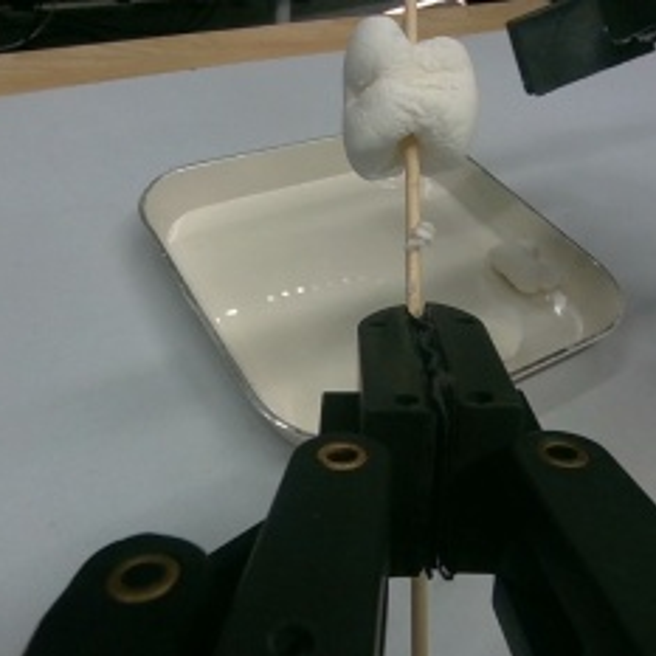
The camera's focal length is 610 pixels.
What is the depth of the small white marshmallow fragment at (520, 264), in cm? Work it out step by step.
Physical size: about 2.9 cm
Opposite edges: (501, 245), (547, 291)
Size in the image = sqrt((547 - 501)^2 + (291 - 245)^2) = 65 px
Distance = focal length * physical size / size in the image = 610 * 2.9 / 65 = 27.2 cm
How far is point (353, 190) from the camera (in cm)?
28.8
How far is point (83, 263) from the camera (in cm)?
23.7
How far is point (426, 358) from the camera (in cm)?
9.3
